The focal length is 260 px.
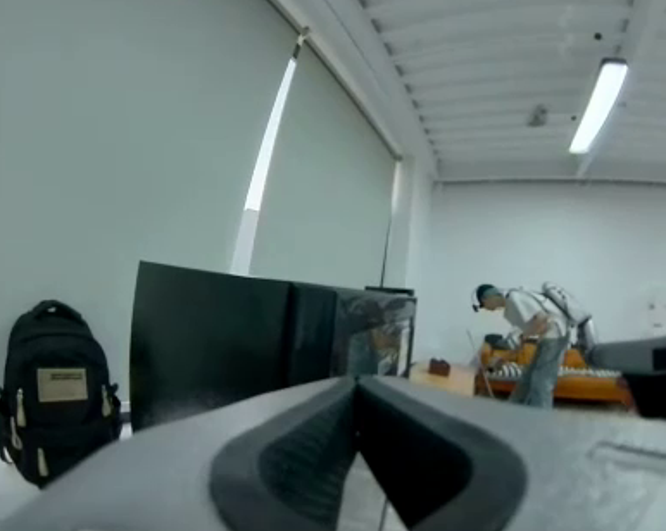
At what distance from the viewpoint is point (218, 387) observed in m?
0.259

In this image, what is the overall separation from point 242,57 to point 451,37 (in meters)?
1.483

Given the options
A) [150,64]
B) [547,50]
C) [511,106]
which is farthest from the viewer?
[511,106]

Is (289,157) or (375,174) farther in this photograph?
(375,174)

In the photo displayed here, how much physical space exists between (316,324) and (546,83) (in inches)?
103.91

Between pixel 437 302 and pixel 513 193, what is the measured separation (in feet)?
5.598

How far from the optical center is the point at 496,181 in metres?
2.923

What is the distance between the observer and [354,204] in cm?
200.2

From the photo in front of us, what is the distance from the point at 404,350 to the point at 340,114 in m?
1.801

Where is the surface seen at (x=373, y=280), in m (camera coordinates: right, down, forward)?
(0.377, 0.138, 2.397)

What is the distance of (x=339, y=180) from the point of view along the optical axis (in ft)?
5.905

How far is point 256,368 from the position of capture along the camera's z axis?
0.775ft

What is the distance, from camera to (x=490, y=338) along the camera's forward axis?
2.686m

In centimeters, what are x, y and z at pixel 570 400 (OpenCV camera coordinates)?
(224.7, 134.7, 179.7)

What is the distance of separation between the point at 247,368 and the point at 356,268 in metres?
1.891

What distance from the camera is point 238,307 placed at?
25.4 cm

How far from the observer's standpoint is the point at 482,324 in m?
2.766

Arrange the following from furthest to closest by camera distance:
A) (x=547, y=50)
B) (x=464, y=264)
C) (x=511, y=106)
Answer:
(x=464, y=264), (x=511, y=106), (x=547, y=50)

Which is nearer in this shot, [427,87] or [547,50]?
[547,50]

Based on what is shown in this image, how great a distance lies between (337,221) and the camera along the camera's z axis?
1816mm

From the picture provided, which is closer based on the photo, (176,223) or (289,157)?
(176,223)

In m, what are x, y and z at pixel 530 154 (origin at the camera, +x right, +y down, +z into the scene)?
(2.361, -1.321, 2.478)

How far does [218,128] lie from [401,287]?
208.4 cm
